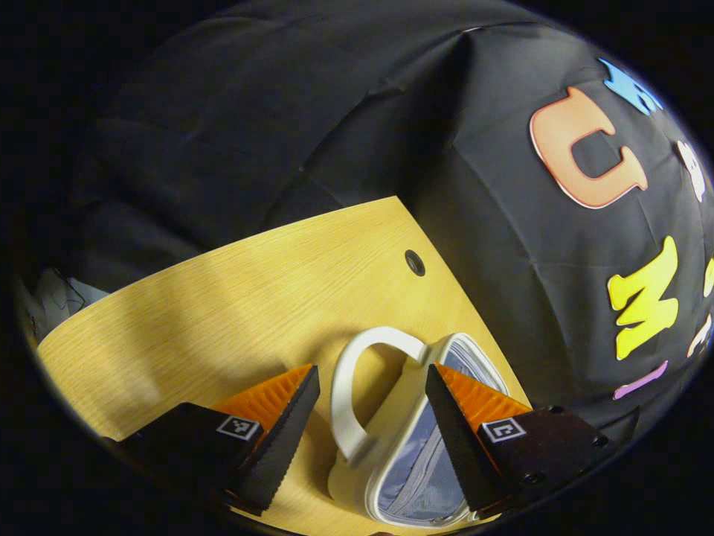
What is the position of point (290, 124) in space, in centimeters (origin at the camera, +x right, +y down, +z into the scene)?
(-13.4, -30.4, 35.6)

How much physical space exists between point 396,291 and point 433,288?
0.334ft

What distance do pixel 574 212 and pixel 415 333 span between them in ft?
1.34

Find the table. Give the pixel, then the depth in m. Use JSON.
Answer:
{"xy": [219, 313], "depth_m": 0.131}

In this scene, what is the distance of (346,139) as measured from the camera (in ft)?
1.40

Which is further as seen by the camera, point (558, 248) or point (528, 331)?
point (528, 331)

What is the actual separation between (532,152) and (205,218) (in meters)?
0.71

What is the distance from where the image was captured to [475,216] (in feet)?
1.34

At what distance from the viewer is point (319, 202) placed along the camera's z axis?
545 mm

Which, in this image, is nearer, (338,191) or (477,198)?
(477,198)

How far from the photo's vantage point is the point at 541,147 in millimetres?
284

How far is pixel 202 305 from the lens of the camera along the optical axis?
12.4 centimetres

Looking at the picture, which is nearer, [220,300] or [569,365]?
[220,300]

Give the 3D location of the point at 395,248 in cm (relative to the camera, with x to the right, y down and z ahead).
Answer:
(5.5, -3.2, 33.6)

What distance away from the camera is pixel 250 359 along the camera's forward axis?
130 mm

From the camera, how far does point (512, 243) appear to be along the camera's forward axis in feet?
1.28

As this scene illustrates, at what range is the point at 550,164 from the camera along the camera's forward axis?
289 mm

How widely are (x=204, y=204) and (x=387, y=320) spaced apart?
1.599ft
